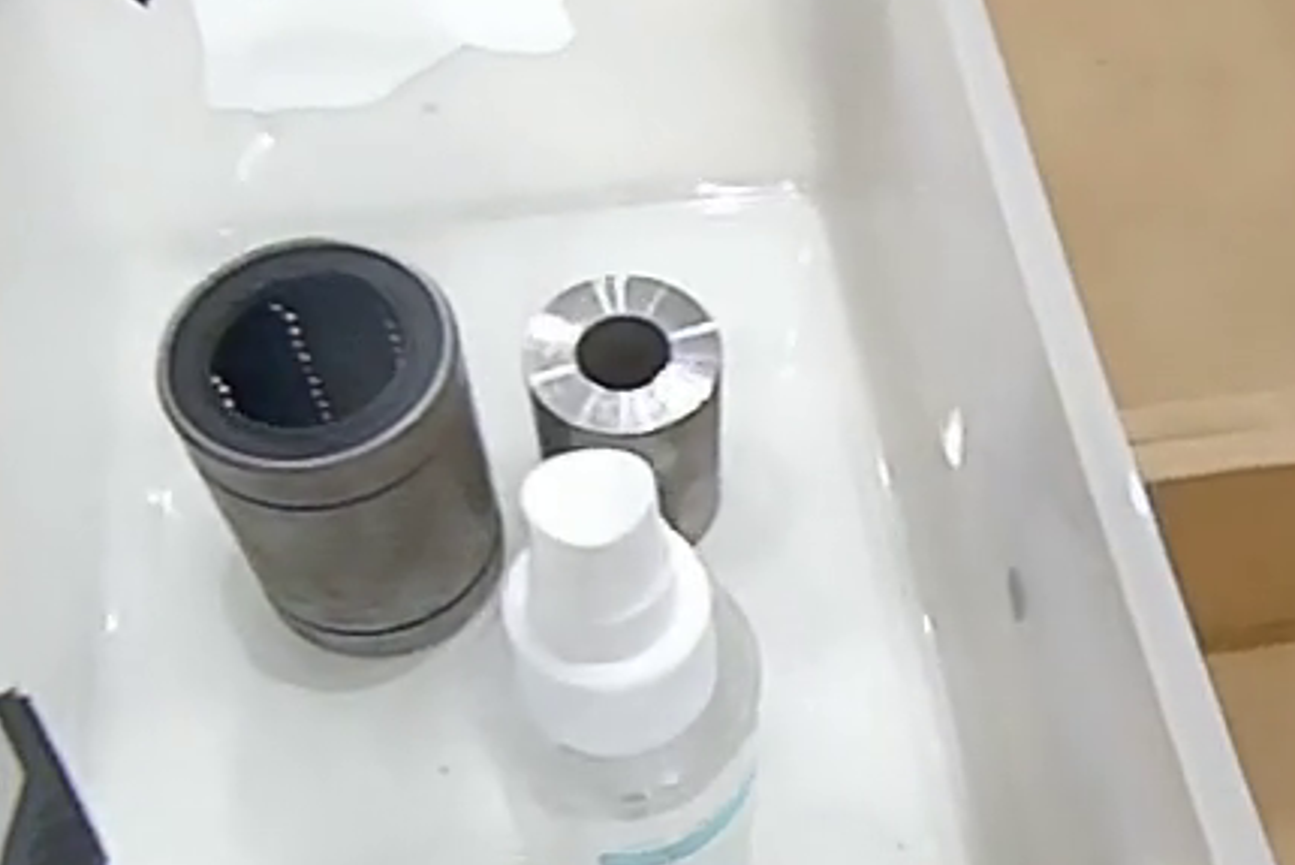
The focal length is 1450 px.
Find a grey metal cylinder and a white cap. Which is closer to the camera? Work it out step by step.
Grey metal cylinder: at (311, 381), depth ≈ 28.2 cm
White cap: at (606, 592), depth ≈ 16.6 cm
Comparison: 16.6 < 28.2
Closer: white cap
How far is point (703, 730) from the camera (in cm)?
19.2
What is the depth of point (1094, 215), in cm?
36.9
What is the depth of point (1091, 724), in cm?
22.5
